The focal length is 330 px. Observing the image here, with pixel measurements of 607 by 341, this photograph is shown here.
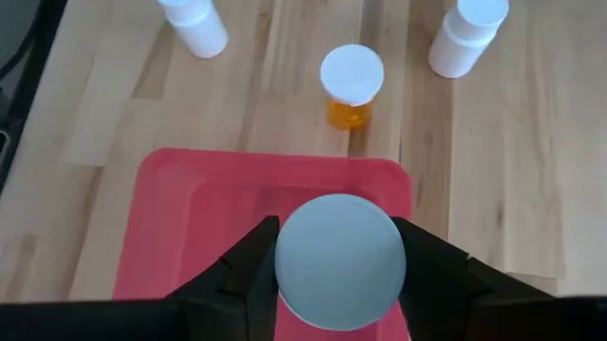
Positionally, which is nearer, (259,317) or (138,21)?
(259,317)

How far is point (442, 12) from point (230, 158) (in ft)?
0.838

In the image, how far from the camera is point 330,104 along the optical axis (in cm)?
25.8

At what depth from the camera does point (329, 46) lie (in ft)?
1.056

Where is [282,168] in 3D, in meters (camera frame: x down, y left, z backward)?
(-0.001, 0.016, -0.246)

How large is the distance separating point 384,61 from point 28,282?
0.378m

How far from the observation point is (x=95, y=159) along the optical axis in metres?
0.313

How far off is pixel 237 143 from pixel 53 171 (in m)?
0.182

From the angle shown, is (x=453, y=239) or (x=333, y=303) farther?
(x=453, y=239)

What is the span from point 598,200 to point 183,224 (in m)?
0.343

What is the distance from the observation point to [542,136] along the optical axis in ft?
0.910

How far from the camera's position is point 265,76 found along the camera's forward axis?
31.8 centimetres

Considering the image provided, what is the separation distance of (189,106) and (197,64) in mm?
47

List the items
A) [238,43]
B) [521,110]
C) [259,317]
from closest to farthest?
[259,317]
[521,110]
[238,43]

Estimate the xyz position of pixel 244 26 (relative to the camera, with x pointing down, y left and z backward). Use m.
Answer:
(-0.148, 0.061, -0.339)

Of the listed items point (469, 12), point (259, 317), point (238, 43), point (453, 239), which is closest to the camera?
point (259, 317)

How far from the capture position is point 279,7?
341 millimetres

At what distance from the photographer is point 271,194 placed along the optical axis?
285 mm

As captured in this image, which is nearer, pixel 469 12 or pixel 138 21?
pixel 469 12

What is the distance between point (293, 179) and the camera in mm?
273

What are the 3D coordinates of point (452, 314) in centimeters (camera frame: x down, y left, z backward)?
(2.9, -3.0, -6.4)

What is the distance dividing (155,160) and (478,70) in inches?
11.34

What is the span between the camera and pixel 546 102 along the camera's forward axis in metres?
0.285
